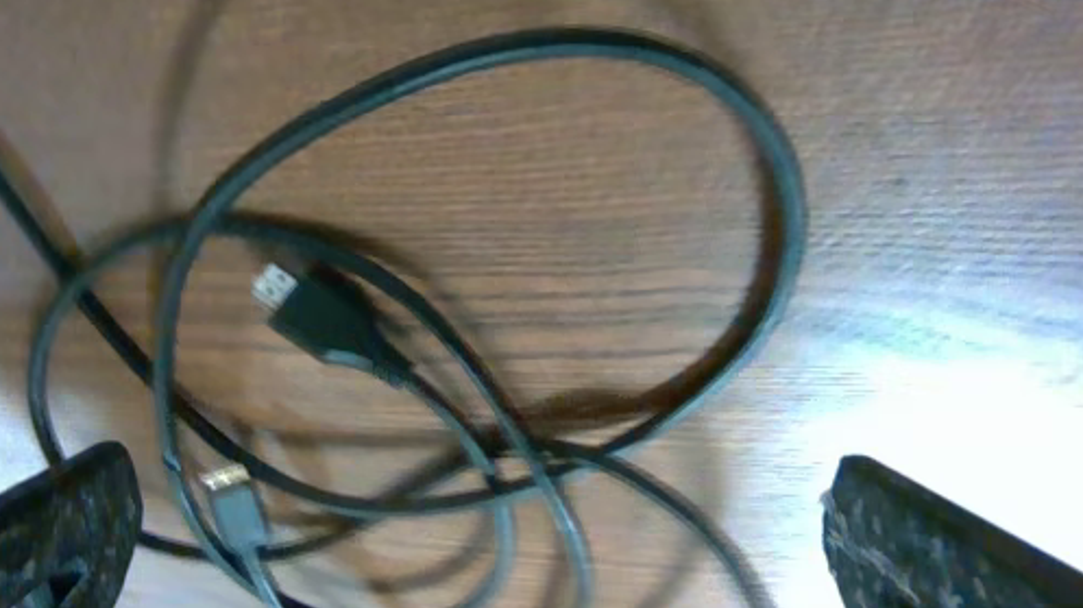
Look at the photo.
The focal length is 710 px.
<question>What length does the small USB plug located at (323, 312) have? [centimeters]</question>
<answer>Around 5.5 cm</answer>
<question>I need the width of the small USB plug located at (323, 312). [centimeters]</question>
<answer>Around 2.5 cm</answer>
